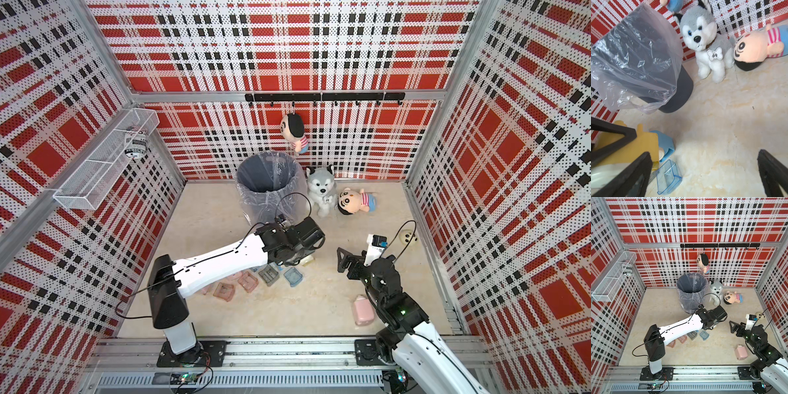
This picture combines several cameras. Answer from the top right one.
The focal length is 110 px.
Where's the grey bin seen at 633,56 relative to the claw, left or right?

left

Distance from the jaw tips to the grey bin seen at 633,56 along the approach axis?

21.3 cm

